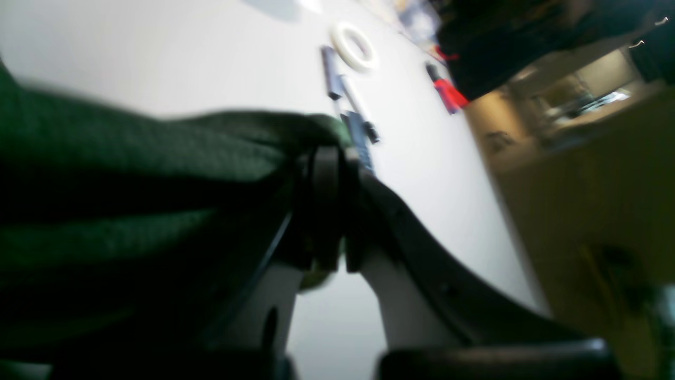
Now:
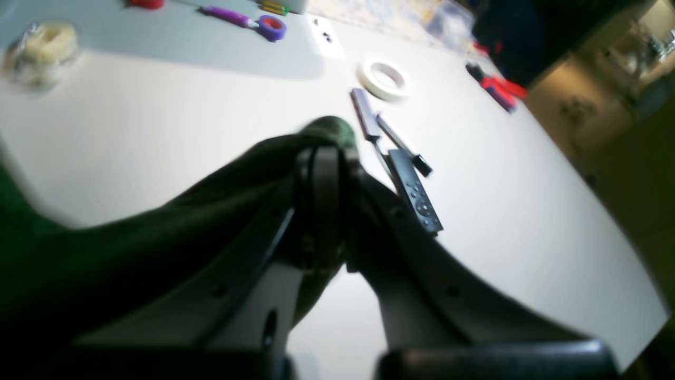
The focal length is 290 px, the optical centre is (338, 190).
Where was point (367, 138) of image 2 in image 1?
[330, 95]
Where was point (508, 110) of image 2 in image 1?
[451, 113]
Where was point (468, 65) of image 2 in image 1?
[427, 63]
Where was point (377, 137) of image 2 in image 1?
[339, 96]
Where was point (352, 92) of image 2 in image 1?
[323, 48]
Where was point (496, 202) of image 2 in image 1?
[425, 182]
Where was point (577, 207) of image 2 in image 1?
[483, 203]
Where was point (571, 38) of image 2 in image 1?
[511, 66]
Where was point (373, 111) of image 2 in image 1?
[340, 72]
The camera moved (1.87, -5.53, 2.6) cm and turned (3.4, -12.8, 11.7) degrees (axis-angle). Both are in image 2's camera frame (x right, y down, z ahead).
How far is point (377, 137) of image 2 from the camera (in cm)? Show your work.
Match in image 1: (339, 96)
Lens distortion: small
Corrected for the turn = (339, 96) rotated by (-3.4, 12.8, -11.7) degrees = (386, 108)
Shift in y = 108 − 137 = -29 px
Pixels from centre = 108 − 190 = -82 px
Depth = (focal length × move down − pixels from centre × move ahead) / shift = (290 × (-5.53) − (-82) × 2.6) / (-29) = (-1603.7 − (-213.2)) / (-29) = -1390.5 / (-29) = 47.9 cm
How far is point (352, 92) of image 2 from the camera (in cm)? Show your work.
Match in image 1: (323, 48)
Lens distortion: small
Corrected for the turn = (323, 48) rotated by (-3.4, 12.8, -11.7) degrees = (361, 68)
Shift in y = 68 − 92 = -24 px
Pixels from centre = 68 − 190 = -122 px
Depth = (focal length × move down − pixels from centre × move ahead) / shift = (290 × (-5.53) − (-122) × 2.6) / (-24) = (-1603.7 − (-317.2)) / (-24) = -1286.5 / (-24) = 53.6 cm
